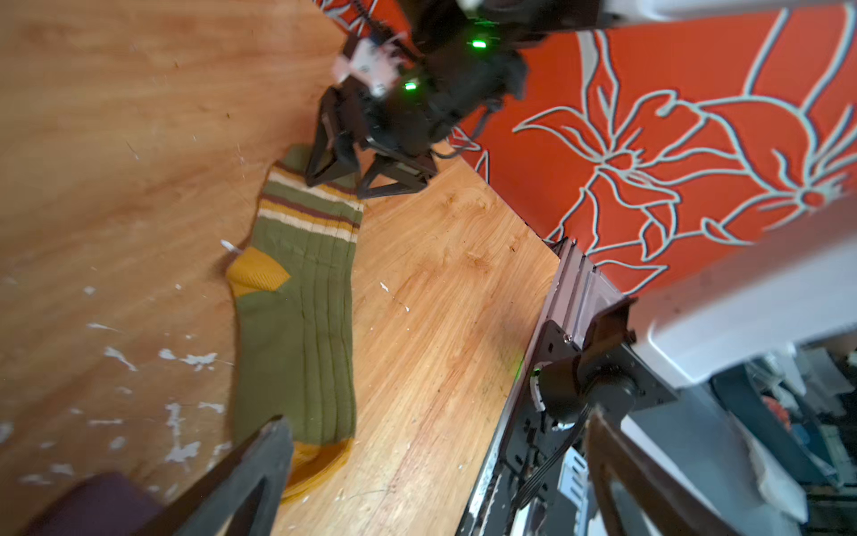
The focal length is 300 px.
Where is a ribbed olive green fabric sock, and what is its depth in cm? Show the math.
Pixel: (290, 274)
Edges: (286, 500), (298, 146)
Size in the image = sqrt((298 - 286)^2 + (500 - 146)^2) = 354 px
Physical size: about 32.3 cm
Depth = focal length * physical size / size in the image = 300 * 32.3 / 354 = 27.4 cm
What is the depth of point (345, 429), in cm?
23.5
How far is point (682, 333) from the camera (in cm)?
22.7
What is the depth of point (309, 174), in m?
0.286
